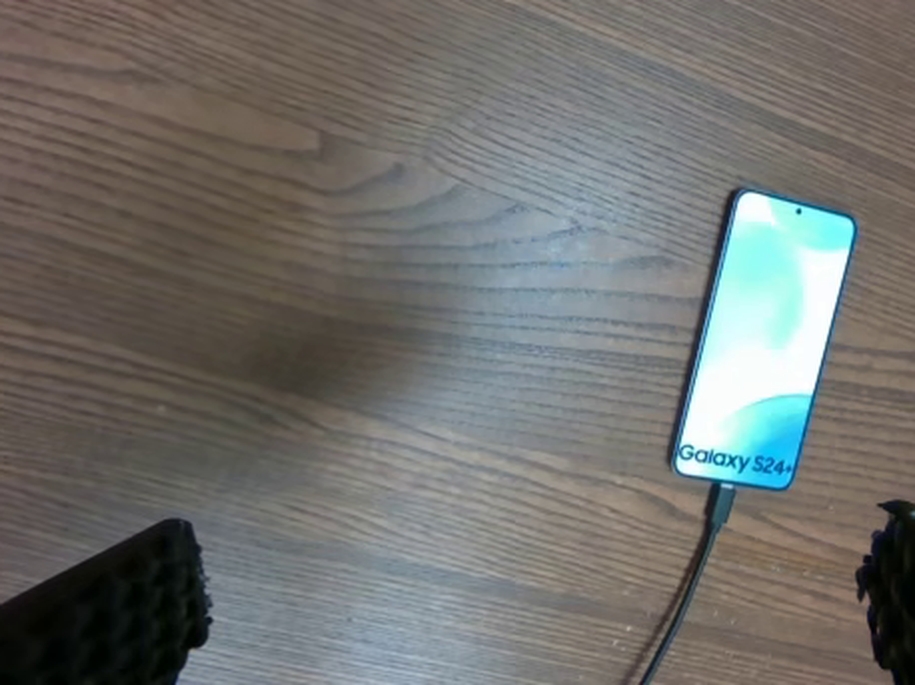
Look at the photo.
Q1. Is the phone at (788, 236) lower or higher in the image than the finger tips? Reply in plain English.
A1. In the image, the phone at (788, 236) appears higher than the finger tips.

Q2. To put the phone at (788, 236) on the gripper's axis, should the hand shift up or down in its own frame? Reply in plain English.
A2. To aim directly at the phone at (788, 236), the end effector must shift, in its own frame, down.

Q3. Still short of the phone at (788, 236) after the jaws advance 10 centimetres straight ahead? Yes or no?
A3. Yes

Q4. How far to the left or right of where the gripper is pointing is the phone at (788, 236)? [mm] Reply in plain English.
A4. The left/right displacement of the phone at (788, 236) relative to the tool tip is 143 millimetres right.

